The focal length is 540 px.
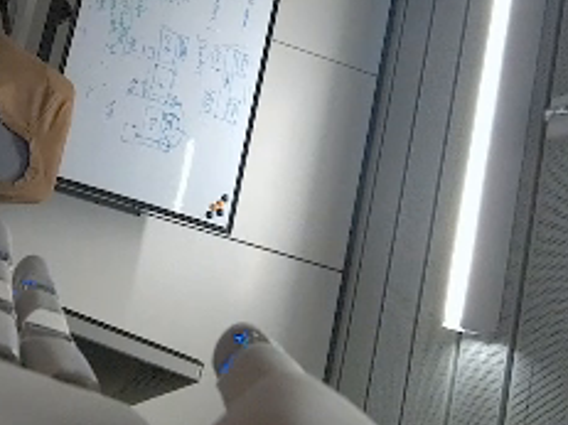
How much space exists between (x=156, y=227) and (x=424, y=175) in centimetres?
104.8

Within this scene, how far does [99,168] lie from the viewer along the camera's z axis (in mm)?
1905

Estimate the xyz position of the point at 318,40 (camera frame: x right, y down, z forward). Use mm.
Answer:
(122, -722, 2682)

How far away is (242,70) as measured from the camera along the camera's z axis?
2219 mm

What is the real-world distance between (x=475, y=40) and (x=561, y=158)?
0.646 metres

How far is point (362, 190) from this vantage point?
2.693 m

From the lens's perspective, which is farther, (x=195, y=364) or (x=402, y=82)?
(x=402, y=82)

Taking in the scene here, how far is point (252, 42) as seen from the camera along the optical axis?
2.253 meters

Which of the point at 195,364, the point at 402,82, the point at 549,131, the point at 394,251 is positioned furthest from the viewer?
the point at 402,82

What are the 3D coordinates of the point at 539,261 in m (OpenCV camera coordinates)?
(0.674, 0.132, 1.879)

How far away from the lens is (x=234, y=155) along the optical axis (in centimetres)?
216.3

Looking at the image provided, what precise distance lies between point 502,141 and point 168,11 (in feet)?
3.915

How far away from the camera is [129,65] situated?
199.9 cm

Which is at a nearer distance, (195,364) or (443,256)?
(195,364)

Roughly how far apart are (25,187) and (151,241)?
0.670m

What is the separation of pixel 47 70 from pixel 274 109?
1.084 m

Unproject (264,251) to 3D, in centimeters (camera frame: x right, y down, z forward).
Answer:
(-10.2, 15.8, 245.8)

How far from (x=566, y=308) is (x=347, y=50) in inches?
55.95

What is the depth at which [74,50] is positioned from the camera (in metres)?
1.908

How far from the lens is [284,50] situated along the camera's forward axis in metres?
2.590

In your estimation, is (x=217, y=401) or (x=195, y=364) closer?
(x=195, y=364)

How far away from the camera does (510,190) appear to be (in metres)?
2.000

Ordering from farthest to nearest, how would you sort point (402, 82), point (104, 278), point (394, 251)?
point (402, 82) → point (394, 251) → point (104, 278)
